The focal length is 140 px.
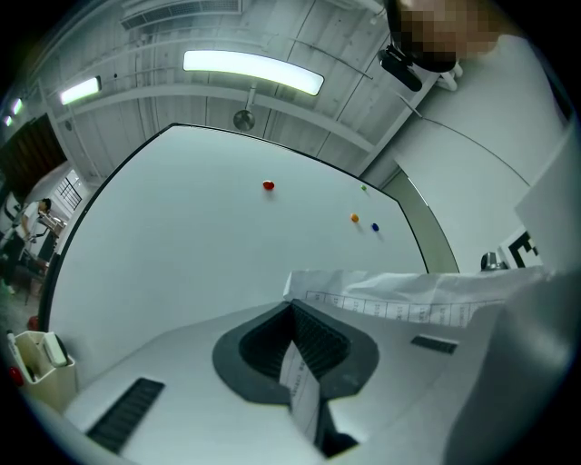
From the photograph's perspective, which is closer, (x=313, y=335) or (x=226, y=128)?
(x=313, y=335)

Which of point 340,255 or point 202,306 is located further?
point 340,255

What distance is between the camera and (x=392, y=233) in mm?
464

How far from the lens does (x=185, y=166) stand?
11.44 inches

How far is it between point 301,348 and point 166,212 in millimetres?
316

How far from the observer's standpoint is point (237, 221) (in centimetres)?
26.5

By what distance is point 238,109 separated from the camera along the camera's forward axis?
110.8 cm

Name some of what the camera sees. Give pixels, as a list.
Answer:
- sheet [299,382]

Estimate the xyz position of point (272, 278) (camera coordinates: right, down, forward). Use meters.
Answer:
(-0.030, 0.082, 0.231)

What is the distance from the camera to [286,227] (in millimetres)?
297

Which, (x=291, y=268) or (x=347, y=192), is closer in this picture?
(x=291, y=268)

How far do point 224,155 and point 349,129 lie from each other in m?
1.471

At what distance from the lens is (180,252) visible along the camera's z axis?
196 millimetres

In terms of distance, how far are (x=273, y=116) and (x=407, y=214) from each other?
1.818 meters

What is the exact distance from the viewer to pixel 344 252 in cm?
32.0

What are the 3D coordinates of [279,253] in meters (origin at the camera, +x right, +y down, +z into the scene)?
(-0.021, 0.043, 0.260)

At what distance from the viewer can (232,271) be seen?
214 mm

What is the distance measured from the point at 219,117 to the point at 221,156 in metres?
1.447
